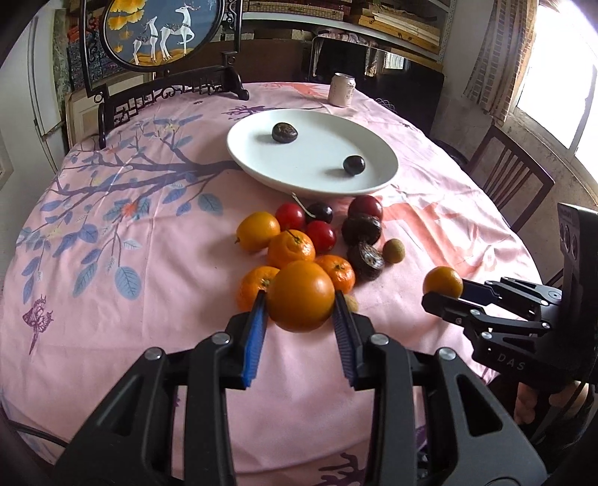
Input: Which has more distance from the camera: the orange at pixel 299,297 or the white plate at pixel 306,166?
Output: The white plate
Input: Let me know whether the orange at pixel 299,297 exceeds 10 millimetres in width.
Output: Yep
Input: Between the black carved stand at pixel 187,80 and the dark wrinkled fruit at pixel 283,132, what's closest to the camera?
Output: The dark wrinkled fruit
